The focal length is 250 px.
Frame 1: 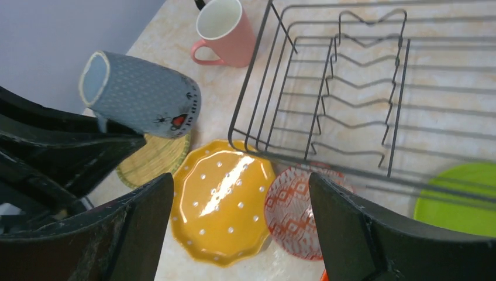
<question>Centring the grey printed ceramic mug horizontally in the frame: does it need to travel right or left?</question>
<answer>right</answer>
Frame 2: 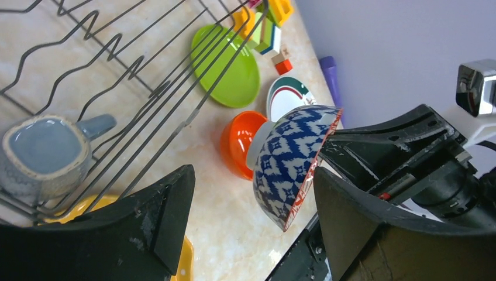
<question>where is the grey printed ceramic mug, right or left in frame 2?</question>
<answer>left</answer>
